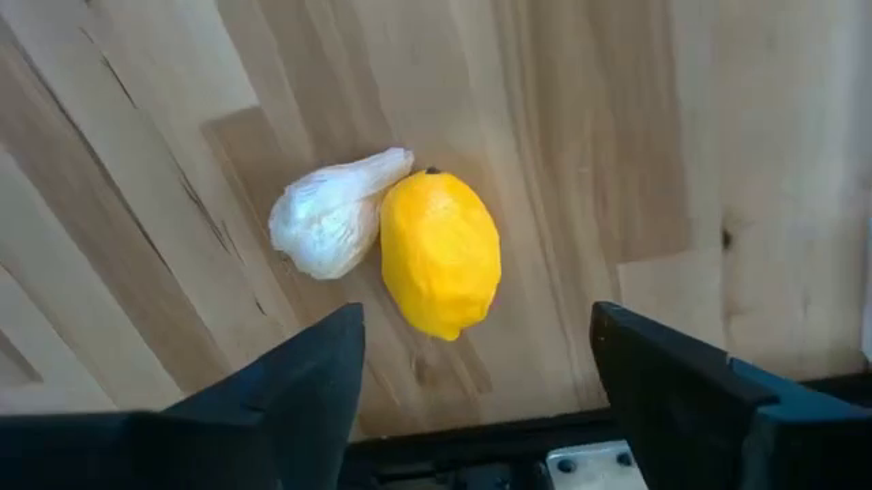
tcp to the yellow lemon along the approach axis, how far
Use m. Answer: 0.05 metres ahead.
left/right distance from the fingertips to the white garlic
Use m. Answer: 0.05 metres to the left to line up with the white garlic.
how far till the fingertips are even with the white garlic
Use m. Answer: Something like 0.06 metres.
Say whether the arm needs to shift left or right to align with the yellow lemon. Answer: Going by the photo, left.
